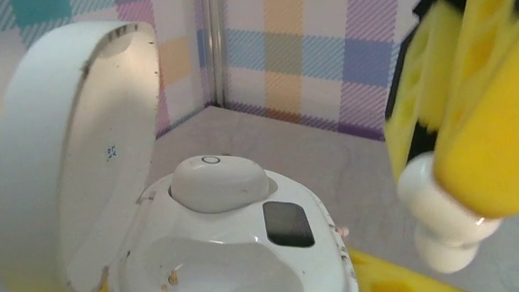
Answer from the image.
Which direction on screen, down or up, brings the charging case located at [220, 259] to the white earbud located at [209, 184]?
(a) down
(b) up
b
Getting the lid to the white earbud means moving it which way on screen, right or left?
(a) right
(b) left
a
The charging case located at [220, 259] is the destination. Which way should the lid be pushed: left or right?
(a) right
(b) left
a
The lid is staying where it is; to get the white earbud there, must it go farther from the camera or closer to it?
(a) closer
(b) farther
a
